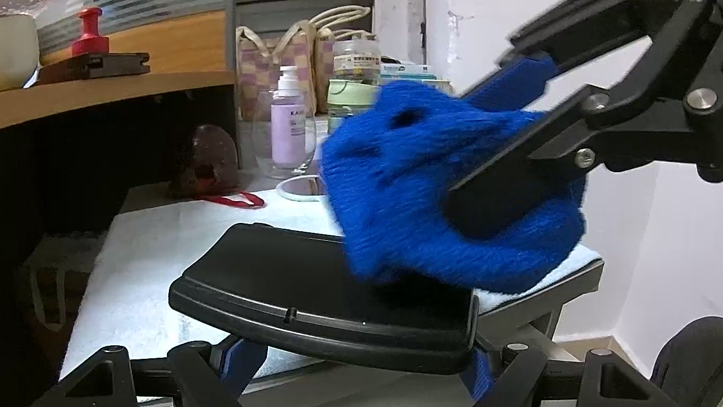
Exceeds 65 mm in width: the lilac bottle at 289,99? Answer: No
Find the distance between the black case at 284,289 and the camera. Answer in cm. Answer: 13.0 cm
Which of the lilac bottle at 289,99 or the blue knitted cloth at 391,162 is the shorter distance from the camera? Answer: The blue knitted cloth
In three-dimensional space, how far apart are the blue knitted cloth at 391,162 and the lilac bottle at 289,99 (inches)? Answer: 16.1 in
